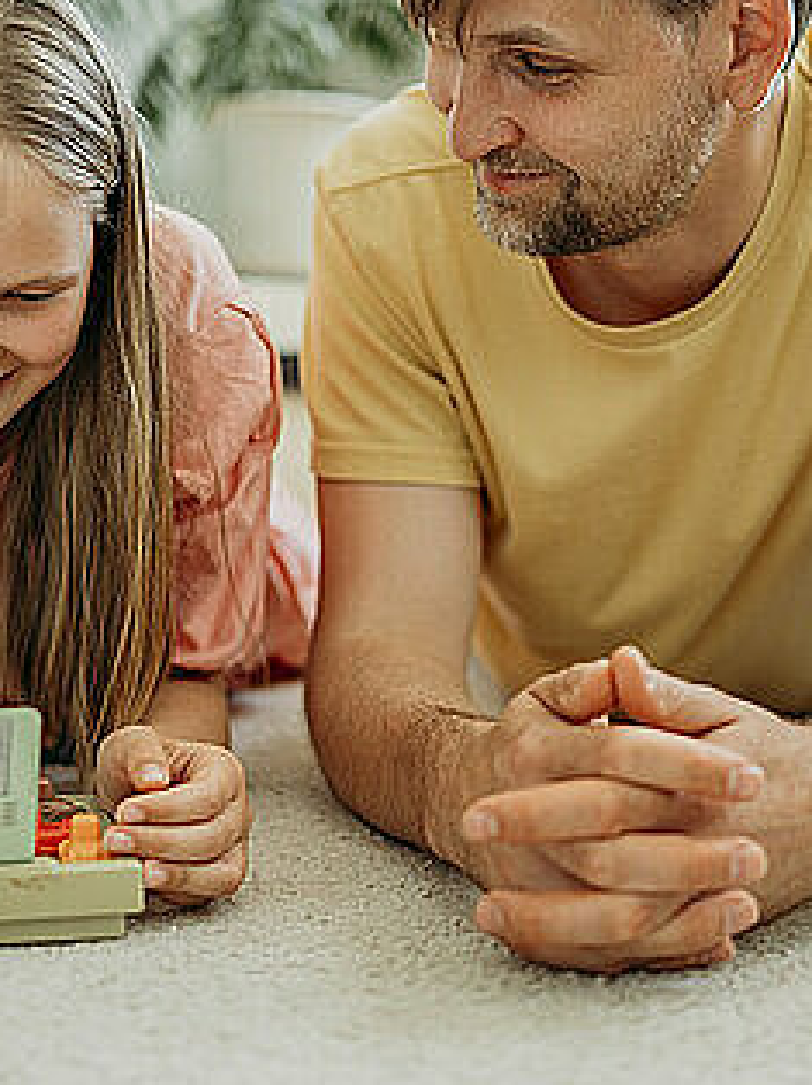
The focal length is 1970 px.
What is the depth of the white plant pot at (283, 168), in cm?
248.6
